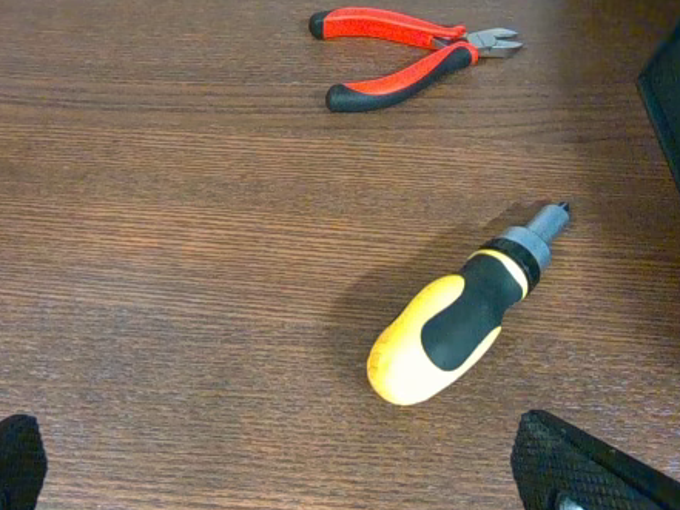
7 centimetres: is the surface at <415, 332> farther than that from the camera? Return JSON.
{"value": true}
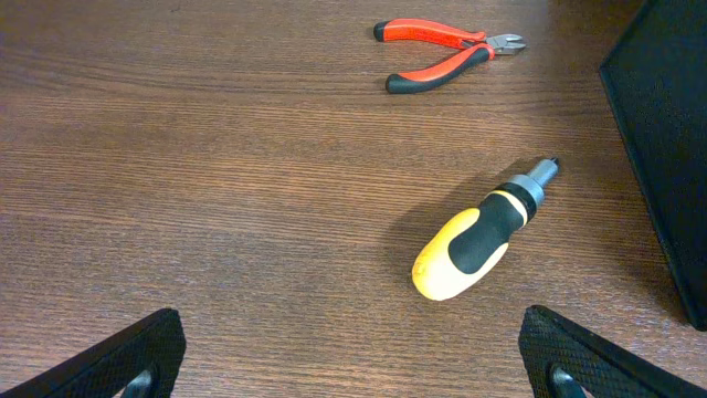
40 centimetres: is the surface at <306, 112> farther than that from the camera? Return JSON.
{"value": false}
